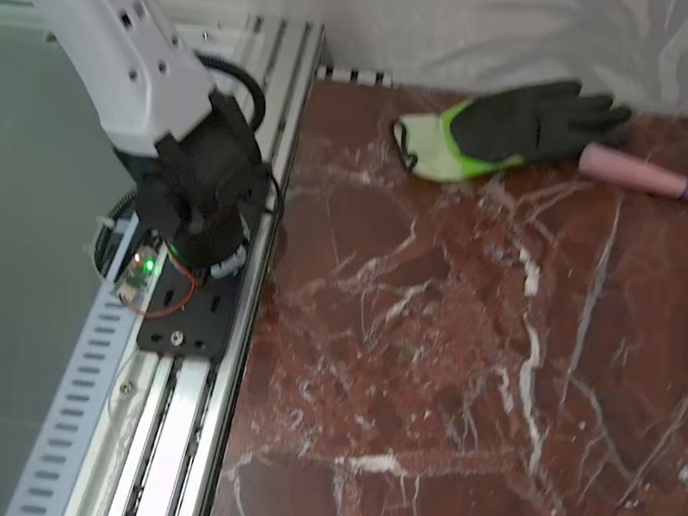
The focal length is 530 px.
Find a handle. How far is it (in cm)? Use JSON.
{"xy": [604, 164], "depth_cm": 51.1}
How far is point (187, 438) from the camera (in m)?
0.40
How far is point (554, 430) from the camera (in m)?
0.41
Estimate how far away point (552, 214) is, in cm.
51.0
